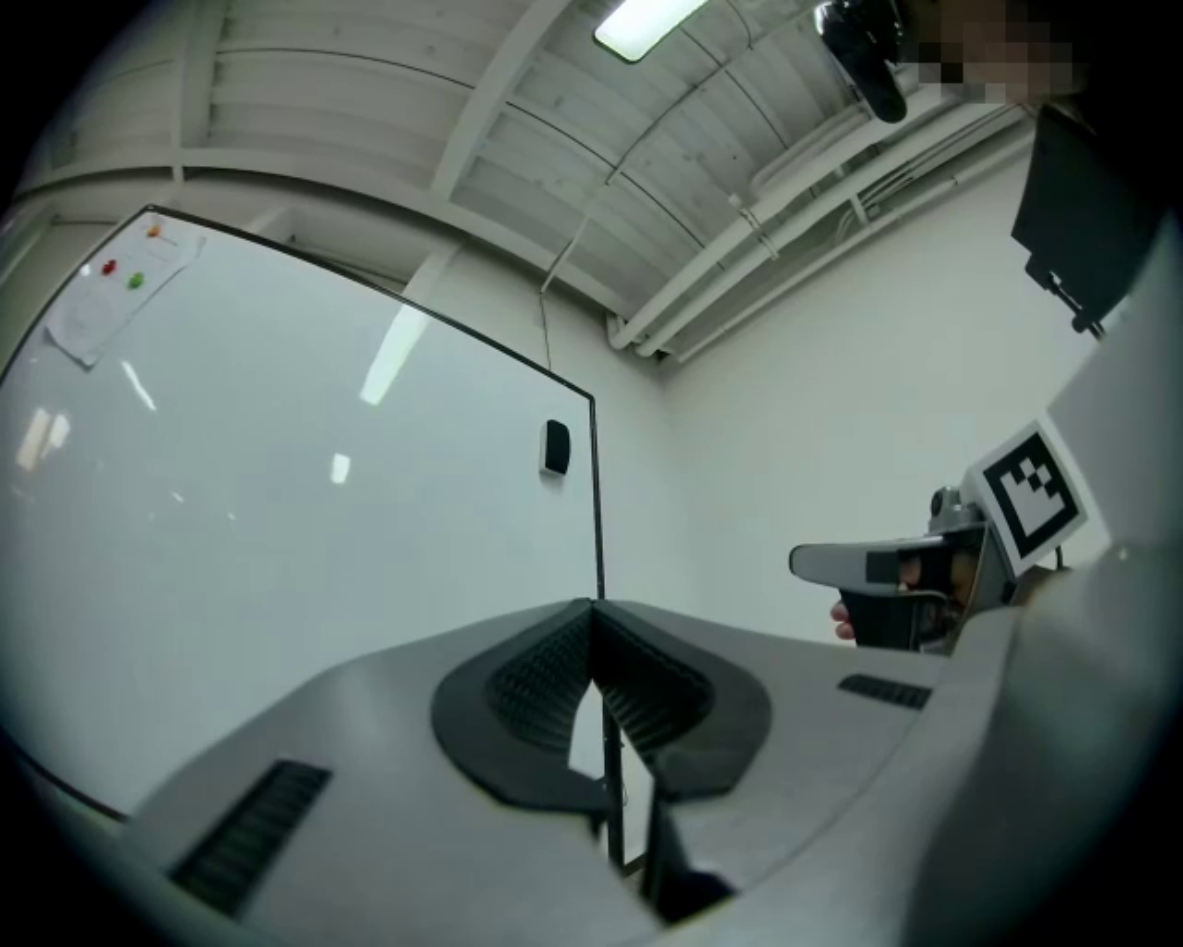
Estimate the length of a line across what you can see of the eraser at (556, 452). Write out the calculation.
Actual span ~ 11.5 cm
Edge pixels: (556, 420), (556, 474)
Span in the image = 474 - 420 = 54 px
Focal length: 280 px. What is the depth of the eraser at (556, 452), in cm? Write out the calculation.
Distance = focal length * actual span / span in the image = 280 * 11.5 / 54 = 59.6 cm
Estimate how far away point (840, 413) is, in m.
1.039
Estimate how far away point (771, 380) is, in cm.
133.4
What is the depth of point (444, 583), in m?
0.351
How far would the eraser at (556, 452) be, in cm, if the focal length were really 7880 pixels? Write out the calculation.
Distance = focal length * actual span / span in the image = 7880 * 11.5 / 54 = 1678.1 cm
